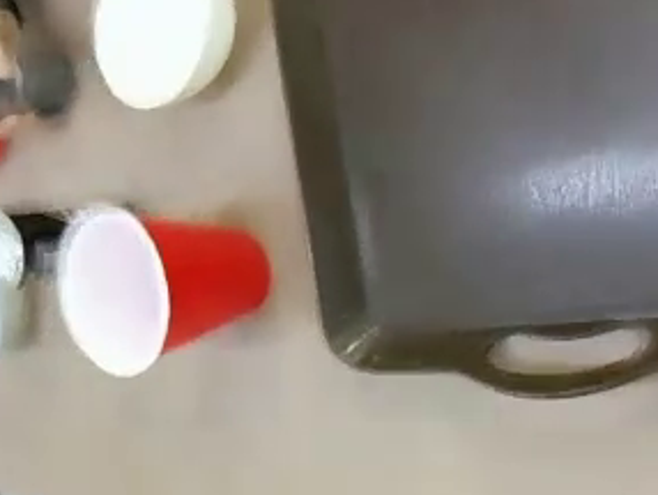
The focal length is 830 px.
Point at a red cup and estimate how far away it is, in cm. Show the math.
Location: (129, 293)
Edges: (56, 281), (247, 314)
Size in the image = √((247 − 56)² + (314 − 281)²) = 194 px
Actual size ≈ 12.4 cm
Depth = focal length × actual size / size in the image = 830 × 12.4 / 194 = 53.1 cm
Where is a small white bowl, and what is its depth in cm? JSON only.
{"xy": [164, 1], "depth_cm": 50.1}
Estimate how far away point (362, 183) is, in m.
0.48
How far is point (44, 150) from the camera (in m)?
0.68
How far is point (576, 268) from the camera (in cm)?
41.1
